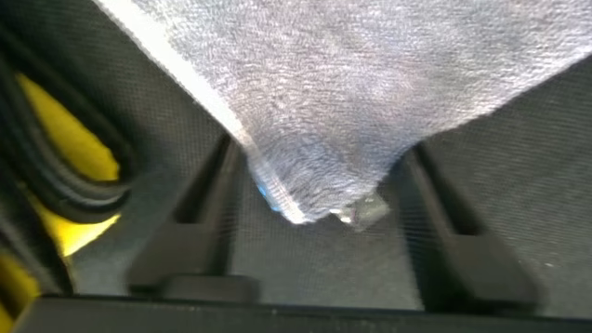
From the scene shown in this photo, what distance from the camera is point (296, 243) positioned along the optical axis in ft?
0.440

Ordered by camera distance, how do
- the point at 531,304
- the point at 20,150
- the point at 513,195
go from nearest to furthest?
the point at 531,304
the point at 20,150
the point at 513,195

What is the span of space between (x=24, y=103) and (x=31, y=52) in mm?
17

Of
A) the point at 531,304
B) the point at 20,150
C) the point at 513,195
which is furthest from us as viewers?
the point at 513,195

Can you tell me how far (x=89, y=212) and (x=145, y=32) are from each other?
0.221ft

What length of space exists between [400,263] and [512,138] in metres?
0.070

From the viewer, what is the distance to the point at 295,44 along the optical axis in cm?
9.5

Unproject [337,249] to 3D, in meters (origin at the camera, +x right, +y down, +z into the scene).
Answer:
(0.019, 0.038, 0.136)

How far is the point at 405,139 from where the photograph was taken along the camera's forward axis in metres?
0.109

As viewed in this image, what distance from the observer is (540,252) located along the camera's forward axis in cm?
13.8

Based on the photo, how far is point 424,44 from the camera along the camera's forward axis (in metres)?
0.091

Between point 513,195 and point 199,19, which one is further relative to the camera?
point 513,195

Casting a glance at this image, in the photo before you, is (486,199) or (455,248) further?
(486,199)

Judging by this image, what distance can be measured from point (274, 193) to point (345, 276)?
61mm

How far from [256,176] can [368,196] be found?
0.150ft

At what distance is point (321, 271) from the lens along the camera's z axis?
0.143 m

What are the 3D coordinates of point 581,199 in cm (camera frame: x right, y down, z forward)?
(11.5, 1.3, 12.3)

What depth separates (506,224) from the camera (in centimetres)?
12.9

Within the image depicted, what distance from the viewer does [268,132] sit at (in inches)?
4.28

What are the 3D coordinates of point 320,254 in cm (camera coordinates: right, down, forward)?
(1.1, 4.0, 13.7)

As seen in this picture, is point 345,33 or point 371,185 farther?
point 371,185

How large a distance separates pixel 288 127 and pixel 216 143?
27mm

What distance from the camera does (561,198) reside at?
4.82 inches
